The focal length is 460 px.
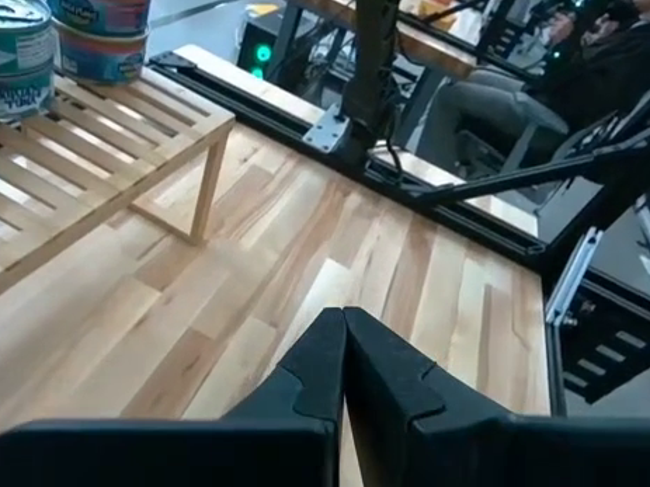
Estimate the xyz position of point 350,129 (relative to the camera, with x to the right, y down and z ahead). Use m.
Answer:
(0.039, -0.181, 0.733)

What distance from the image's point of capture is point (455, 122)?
2.211 metres

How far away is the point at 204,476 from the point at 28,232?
10.99 inches

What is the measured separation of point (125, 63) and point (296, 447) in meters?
0.435

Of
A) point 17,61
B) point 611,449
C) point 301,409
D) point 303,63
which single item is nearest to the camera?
point 611,449

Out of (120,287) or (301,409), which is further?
(120,287)

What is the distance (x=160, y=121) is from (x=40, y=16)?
0.364 feet

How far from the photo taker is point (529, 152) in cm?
207.2

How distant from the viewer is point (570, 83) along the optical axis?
1865 mm

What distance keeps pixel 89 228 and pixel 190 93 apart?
20.0 cm

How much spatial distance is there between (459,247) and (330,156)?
0.255 metres

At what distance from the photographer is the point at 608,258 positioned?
2.889 m

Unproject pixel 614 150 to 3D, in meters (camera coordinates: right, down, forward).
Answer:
(0.377, -0.121, 0.609)

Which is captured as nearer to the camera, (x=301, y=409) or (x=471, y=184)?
(x=301, y=409)

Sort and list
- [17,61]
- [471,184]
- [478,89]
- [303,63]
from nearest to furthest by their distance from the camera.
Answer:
[17,61]
[471,184]
[478,89]
[303,63]

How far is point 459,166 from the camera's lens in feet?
7.496

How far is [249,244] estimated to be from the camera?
56.3cm

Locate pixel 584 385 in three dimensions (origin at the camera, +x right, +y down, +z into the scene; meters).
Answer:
(0.458, 0.251, 0.816)

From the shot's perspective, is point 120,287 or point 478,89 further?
point 478,89

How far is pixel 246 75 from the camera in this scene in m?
0.892

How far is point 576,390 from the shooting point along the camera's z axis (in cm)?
83.0

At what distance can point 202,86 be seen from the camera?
0.787 metres

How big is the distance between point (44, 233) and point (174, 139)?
14.6cm
